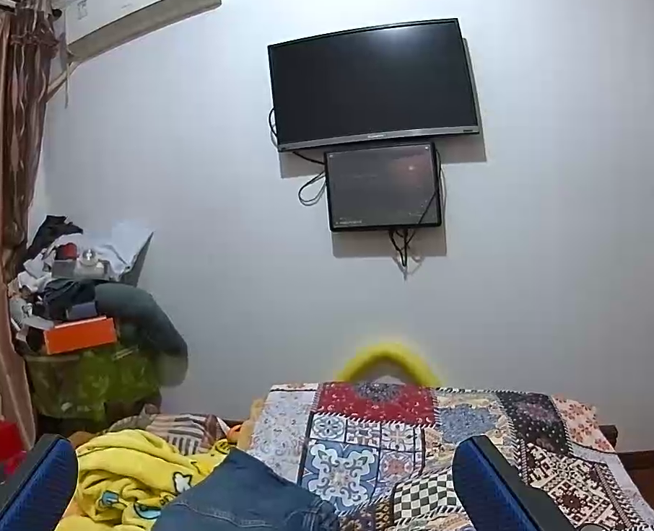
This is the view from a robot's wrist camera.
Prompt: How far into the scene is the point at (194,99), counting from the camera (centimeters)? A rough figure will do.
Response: Estimated at 169 cm.

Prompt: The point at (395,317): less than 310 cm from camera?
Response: Yes

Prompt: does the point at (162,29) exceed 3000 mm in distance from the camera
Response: No

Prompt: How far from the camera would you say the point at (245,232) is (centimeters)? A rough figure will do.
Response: Estimated at 168 cm.

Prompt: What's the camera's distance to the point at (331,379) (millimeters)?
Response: Maybe 1654 mm.

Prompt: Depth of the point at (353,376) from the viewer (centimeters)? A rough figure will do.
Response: Maybe 160 cm.

